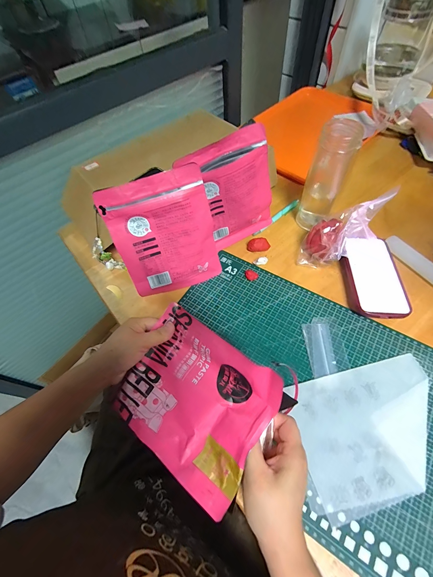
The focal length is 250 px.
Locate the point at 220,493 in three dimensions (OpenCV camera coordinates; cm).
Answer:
(0.4, 20.1, 24.9)

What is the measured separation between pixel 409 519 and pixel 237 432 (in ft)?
0.76

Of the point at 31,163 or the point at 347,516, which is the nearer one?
the point at 347,516

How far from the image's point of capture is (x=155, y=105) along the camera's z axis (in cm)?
59.6

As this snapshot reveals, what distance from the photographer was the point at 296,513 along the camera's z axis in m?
0.23

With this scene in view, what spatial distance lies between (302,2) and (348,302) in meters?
0.94

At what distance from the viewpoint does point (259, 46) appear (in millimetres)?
1617

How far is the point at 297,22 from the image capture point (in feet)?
2.70

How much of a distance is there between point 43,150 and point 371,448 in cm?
74.0

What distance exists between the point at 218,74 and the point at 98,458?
2.965 feet

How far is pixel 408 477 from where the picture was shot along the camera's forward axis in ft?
1.01

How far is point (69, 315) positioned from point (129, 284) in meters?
0.47

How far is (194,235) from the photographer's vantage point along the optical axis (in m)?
0.41

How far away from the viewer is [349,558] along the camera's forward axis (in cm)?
27.5

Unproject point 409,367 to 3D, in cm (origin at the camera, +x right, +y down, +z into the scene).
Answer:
(27.8, 11.5, 36.7)

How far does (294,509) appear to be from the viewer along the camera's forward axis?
23.2 cm

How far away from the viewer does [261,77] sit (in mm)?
1761

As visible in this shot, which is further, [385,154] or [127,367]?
[385,154]

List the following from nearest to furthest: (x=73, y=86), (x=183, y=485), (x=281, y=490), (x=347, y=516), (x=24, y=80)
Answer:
(x=281, y=490) → (x=183, y=485) → (x=347, y=516) → (x=73, y=86) → (x=24, y=80)

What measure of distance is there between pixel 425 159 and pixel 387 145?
0.325 ft

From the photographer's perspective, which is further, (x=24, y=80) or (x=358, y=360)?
(x=24, y=80)

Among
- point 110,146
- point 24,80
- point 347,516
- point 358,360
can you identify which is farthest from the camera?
point 24,80

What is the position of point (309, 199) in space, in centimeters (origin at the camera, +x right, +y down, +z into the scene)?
(18.0, -17.4, 49.5)
